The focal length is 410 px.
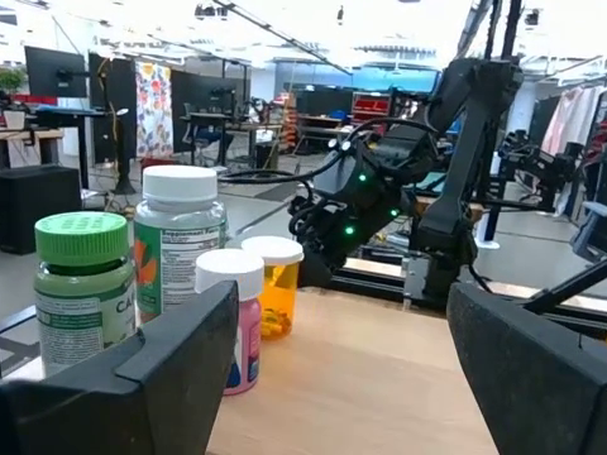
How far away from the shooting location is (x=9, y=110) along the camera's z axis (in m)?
3.292

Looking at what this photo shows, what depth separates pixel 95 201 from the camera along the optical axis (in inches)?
142.96

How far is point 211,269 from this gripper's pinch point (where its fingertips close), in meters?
0.128

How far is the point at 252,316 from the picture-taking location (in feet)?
0.759

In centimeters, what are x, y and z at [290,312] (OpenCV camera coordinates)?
(-1.0, 6.4, 30.7)

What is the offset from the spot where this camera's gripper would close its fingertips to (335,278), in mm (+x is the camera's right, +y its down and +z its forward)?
(47, 74, 642)

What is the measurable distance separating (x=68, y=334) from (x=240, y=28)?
5.492 meters

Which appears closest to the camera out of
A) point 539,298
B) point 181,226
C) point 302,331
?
point 181,226

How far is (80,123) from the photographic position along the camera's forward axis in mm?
3638

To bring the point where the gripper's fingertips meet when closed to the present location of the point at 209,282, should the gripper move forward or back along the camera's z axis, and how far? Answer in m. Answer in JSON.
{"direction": "forward", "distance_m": 0.113}

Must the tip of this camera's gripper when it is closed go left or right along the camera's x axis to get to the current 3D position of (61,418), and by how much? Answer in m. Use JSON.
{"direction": "left", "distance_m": 0.038}

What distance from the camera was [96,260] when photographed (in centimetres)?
21.3

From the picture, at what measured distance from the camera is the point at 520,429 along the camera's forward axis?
0.247 ft

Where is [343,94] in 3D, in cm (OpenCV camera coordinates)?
(49.9, -165.5, 507.7)

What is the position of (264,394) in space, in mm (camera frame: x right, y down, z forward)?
(-23, 99, 242)

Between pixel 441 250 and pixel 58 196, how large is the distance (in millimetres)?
3061

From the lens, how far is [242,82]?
5.166 m

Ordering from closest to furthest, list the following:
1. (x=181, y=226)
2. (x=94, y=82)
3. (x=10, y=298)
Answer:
(x=181, y=226) → (x=10, y=298) → (x=94, y=82)

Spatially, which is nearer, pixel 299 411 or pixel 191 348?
pixel 191 348

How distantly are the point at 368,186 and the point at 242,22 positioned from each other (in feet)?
17.095

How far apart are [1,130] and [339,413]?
3643 mm

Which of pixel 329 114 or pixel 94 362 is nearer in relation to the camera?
pixel 94 362

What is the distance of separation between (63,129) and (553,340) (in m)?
4.164

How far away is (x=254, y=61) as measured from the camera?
516.9 centimetres

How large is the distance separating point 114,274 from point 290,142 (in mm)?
5341

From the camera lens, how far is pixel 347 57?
195.52 inches

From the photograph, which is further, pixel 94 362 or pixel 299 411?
pixel 299 411
